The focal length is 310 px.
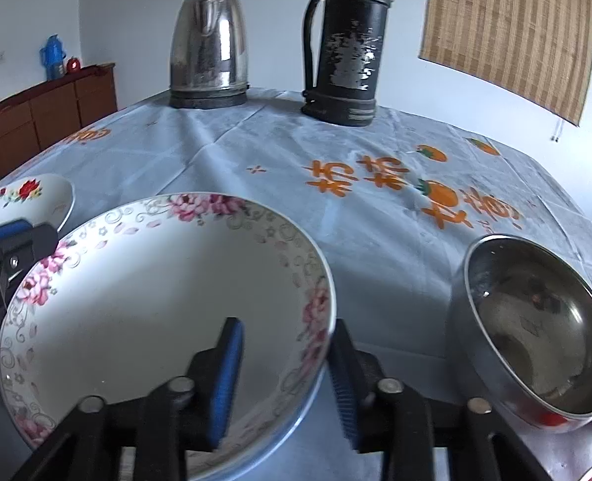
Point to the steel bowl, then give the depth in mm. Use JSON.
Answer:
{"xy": [536, 333], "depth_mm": 139}

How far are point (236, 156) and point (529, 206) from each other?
41.5 centimetres

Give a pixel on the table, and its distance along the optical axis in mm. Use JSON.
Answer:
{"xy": [377, 214], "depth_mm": 272}

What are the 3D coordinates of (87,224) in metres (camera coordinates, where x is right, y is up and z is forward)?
(-0.134, 0.011, 0.164)

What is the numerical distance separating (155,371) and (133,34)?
241.4 centimetres

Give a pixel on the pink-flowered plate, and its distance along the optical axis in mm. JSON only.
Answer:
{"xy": [159, 304], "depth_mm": 160}

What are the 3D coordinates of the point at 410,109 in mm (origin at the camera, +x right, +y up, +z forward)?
(669, 760, 1571)

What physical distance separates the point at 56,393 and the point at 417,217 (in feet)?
1.013

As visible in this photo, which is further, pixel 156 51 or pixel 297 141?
pixel 156 51

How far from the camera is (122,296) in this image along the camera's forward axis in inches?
6.28

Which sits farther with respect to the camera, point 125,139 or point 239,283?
point 125,139

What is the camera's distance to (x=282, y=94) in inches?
24.71

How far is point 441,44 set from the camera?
1311mm

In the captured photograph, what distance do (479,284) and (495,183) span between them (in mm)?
320

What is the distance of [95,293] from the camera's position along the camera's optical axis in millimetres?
154

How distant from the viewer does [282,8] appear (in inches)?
54.21

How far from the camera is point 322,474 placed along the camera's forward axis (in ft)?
0.350

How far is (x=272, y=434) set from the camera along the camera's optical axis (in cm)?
8.1

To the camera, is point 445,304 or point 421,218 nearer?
point 445,304

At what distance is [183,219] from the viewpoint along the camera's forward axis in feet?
0.608
